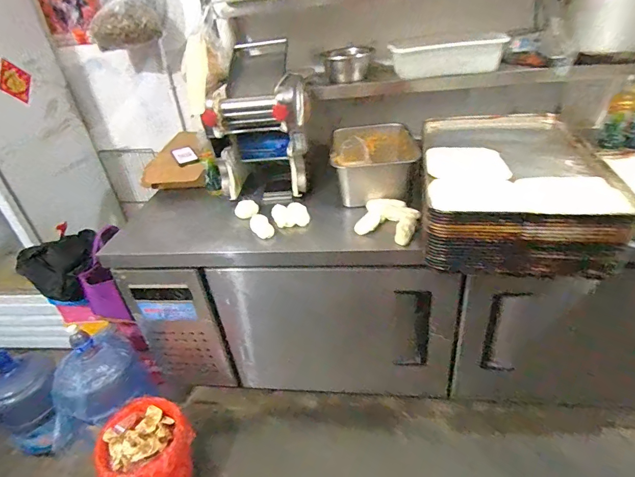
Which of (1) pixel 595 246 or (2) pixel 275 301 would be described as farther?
(2) pixel 275 301

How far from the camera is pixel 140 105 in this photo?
71.44 inches

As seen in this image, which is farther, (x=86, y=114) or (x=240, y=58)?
(x=86, y=114)

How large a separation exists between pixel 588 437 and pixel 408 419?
1.983ft

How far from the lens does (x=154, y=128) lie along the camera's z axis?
1.885 m

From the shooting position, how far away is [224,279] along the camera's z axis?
1.288m

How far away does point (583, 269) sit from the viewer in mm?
835

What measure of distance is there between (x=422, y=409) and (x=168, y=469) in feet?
2.843

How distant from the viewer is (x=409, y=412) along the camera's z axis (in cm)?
140.6

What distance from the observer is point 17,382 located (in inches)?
52.94

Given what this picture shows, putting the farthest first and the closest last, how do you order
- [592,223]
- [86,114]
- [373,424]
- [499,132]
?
[86,114], [373,424], [499,132], [592,223]

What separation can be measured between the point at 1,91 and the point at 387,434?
6.155 feet

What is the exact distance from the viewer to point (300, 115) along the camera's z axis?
1.149 meters

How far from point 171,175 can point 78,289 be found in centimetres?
55.4

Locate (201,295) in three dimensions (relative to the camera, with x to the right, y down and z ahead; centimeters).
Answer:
(-38.0, 18.8, 126.7)

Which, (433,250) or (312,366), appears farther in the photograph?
(312,366)

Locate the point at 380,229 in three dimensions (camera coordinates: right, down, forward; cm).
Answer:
(17.5, -2.6, 108.5)

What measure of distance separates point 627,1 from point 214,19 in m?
1.172

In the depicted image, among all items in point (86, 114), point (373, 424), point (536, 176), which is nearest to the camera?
point (536, 176)

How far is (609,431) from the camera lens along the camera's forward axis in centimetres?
133.6

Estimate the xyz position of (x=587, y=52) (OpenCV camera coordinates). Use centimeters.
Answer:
(78.1, -53.6, 114.1)

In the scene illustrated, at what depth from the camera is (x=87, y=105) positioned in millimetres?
1787

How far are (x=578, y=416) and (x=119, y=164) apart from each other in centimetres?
222.7
